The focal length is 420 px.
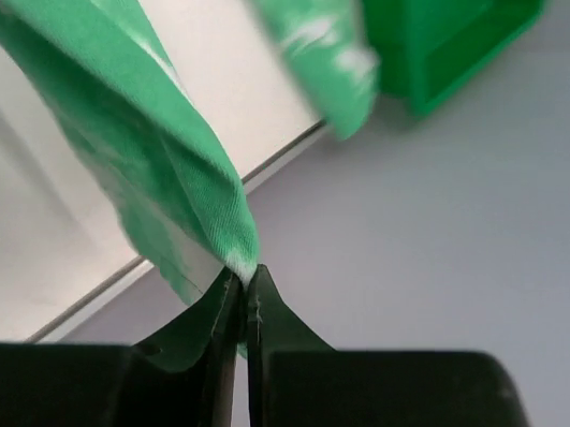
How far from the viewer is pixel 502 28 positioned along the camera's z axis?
0.48 metres

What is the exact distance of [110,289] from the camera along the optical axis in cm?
30.7

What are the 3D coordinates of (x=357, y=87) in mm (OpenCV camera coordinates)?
(65, -113, 383)

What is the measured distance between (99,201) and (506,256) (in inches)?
11.11

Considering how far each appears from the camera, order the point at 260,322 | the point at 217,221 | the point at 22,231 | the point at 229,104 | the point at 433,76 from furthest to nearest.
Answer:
the point at 433,76
the point at 229,104
the point at 22,231
the point at 217,221
the point at 260,322

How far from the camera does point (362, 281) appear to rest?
12.19 inches

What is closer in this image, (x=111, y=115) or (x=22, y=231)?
(x=111, y=115)

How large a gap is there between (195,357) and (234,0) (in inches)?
11.35

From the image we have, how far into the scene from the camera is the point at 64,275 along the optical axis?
27.7 cm

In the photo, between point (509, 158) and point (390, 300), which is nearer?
point (390, 300)

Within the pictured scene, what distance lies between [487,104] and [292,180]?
0.725 ft

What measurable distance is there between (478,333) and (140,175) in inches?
8.79

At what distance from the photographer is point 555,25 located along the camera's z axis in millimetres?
491

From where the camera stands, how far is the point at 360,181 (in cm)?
39.7

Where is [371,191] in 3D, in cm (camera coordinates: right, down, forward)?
(7.8, -1.9, 38.3)

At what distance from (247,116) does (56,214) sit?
15.9 cm

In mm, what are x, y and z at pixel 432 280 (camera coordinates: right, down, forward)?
(102, 47, 297)

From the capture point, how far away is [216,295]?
0.11 meters

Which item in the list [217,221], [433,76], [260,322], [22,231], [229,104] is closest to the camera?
[260,322]

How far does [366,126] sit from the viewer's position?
18.24 inches

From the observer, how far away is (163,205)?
5.66 inches

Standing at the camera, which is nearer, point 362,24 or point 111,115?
point 111,115

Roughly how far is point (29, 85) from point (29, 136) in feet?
0.10
